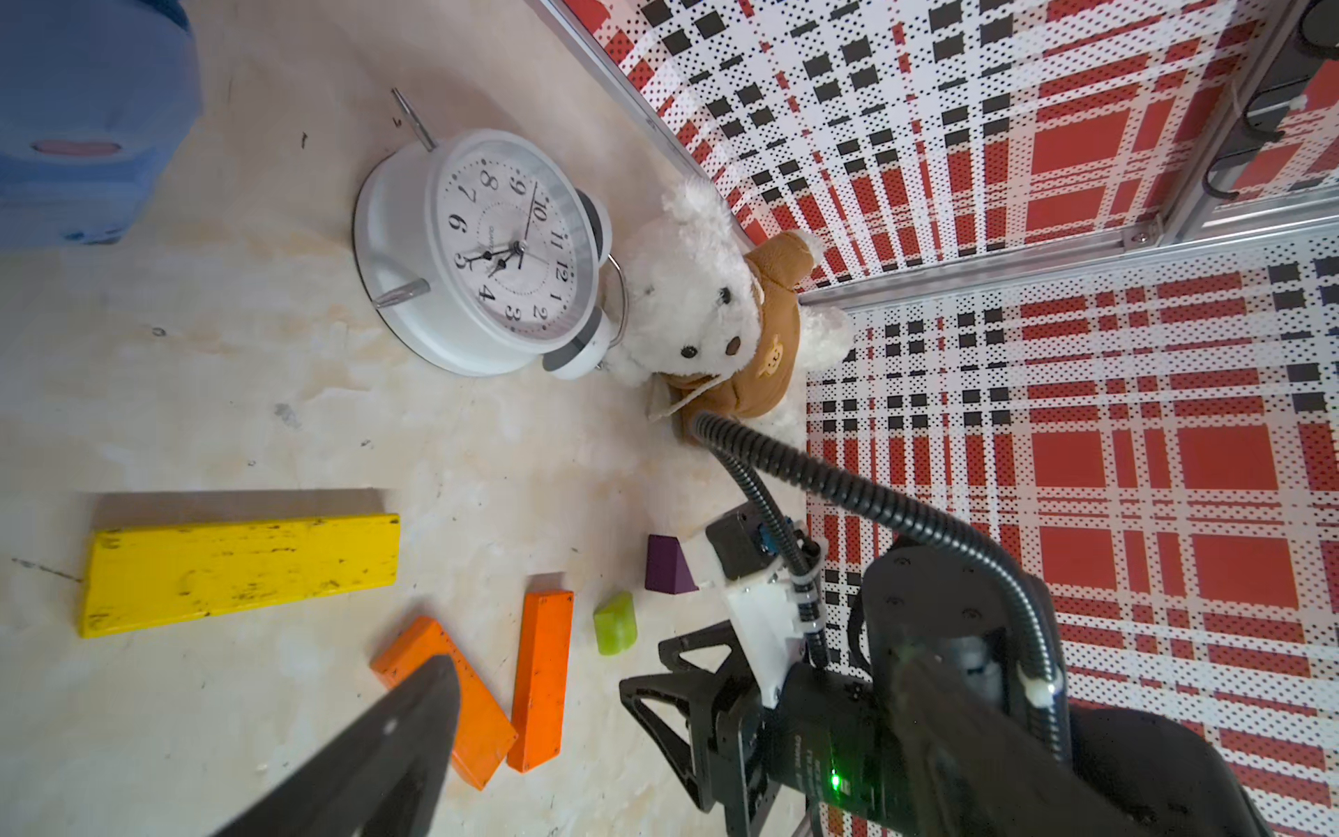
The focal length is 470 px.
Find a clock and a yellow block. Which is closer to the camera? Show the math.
Clock: at (481, 239), depth ≈ 22.5 cm
Yellow block: at (164, 573), depth ≈ 15.2 cm
Compare the depths: 15.2 < 22.5
Closer to the camera: yellow block
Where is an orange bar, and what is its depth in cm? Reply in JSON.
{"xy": [546, 620], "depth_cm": 28.2}
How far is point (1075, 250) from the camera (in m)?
0.614
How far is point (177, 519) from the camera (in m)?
0.165
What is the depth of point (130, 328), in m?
0.158
